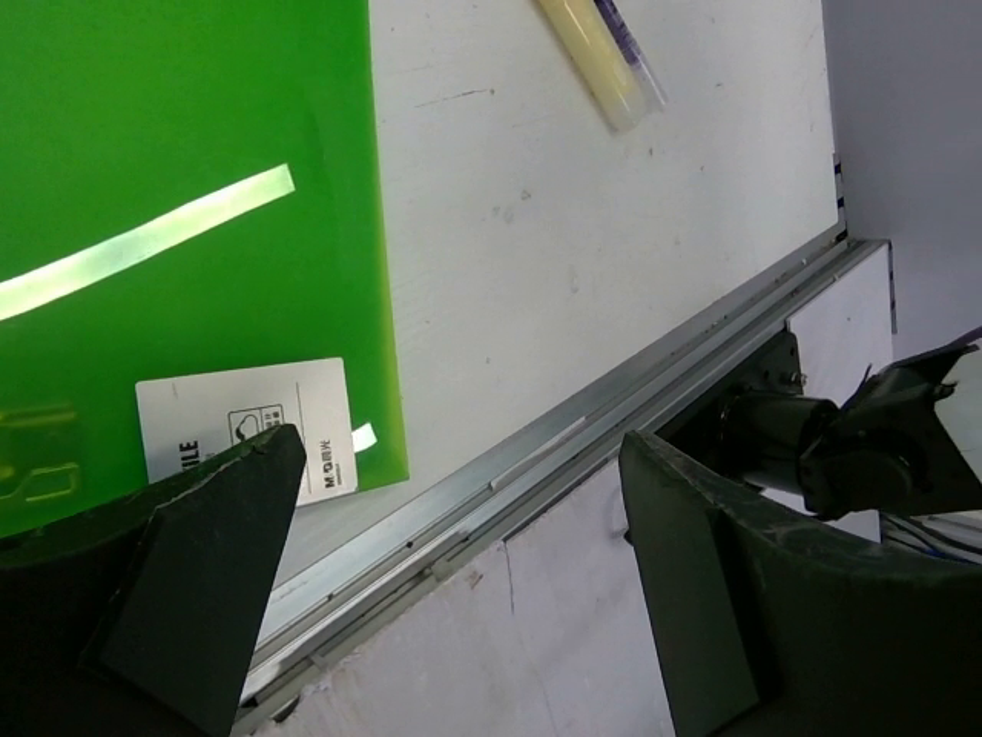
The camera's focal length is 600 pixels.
Would swinging the camera left bring the green folder at (144, 106) closer to the middle of the image? -> Yes
Between the claim that the green folder at (144, 106) is further left than the yellow highlighter at (591, 46) and the claim that the yellow highlighter at (591, 46) is further left than the green folder at (144, 106), which is correct, the first claim or the second claim? -> The first claim
When painting this scene from back to front, would the green folder at (144, 106) be painted before the yellow highlighter at (591, 46)? -> No
